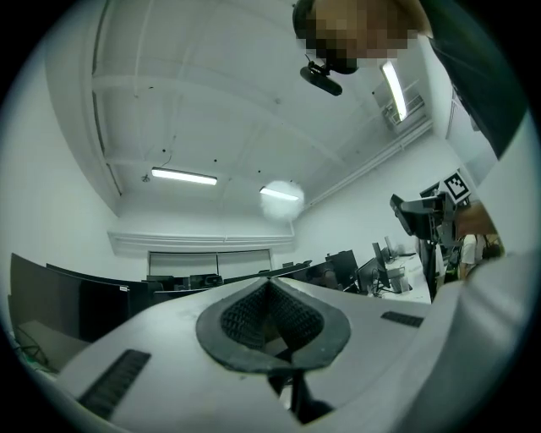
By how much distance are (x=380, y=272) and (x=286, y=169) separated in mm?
2995

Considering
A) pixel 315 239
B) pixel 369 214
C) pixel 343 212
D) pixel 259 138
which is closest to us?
pixel 259 138

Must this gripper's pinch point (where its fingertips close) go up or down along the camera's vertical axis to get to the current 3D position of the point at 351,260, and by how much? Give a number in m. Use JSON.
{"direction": "down", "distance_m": 0.505}

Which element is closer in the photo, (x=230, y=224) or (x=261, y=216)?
(x=230, y=224)

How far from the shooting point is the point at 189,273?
112.67 inches

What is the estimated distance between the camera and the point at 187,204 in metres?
3.089

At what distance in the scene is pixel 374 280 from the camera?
44.21 inches

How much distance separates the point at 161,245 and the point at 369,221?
5.106 metres

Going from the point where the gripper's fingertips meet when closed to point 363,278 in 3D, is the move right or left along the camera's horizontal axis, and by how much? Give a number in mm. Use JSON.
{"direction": "right", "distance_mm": 913}

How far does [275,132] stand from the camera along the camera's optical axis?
223.7cm

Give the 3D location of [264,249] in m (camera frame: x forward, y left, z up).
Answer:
(4.333, 0.216, -1.161)

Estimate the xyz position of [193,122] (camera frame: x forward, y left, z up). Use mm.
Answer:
(1671, 1289, 1583)

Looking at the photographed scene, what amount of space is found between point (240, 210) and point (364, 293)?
142.87 inches

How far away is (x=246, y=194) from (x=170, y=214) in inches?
85.38

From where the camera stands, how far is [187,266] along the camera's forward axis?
2895 mm

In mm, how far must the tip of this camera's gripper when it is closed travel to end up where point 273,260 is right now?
4417

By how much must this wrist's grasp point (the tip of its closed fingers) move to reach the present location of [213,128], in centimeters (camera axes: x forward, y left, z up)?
(177.1, 101.4, 160.6)

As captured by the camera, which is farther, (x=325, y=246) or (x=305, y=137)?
(x=325, y=246)

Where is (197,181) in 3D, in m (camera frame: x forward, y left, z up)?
(2.124, 1.348, 0.636)

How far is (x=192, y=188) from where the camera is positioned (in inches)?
117.52

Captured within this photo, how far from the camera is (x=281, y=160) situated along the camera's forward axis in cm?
292.4

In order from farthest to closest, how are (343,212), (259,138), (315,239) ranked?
1. (315,239)
2. (343,212)
3. (259,138)

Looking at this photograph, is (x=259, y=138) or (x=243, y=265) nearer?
(x=259, y=138)

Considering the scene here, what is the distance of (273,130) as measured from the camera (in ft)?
7.210

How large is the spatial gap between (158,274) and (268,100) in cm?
440.1

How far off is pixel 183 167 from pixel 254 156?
1.603 meters

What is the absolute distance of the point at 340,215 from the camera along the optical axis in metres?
3.428
